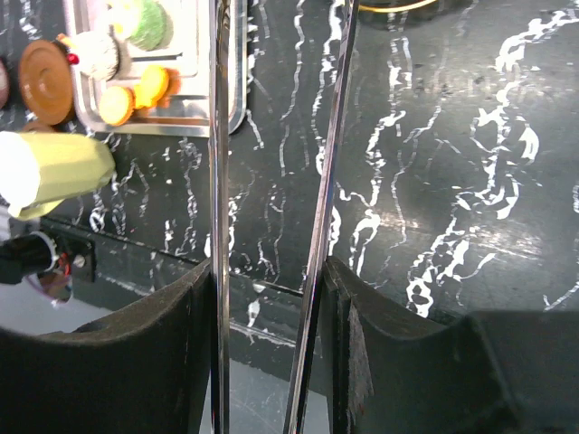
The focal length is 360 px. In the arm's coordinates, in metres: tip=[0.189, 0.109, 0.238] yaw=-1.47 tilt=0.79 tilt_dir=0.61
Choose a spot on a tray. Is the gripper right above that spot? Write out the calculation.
Tray: pixel (184, 53)
Where the gripper would land: (376, 194)
Gap right in the image ≈ -0.223 m
Gap up in the image ≈ 0.148 m
Image right, in the arm's axes = (cos(yaw), sin(yaw)) = (cos(-1.47), sin(-1.47)) = (0.101, -0.995)
Image up, in the arm's axes = (-sin(yaw), cos(yaw)) = (0.995, 0.101)
Move = gap right × image right + gap up × image up = -0.223 × (0.101, -0.995) + 0.148 × (0.995, 0.101) = (0.125, 0.237) m
New position = tip + move = (0.189, 0.109) + (0.125, 0.237) = (0.314, 0.346) m
Distance to move = √(0.125² + 0.237²) = 0.268 m
Lined up (within 0.02 m)? 0.268 ≥ 0.02, so no
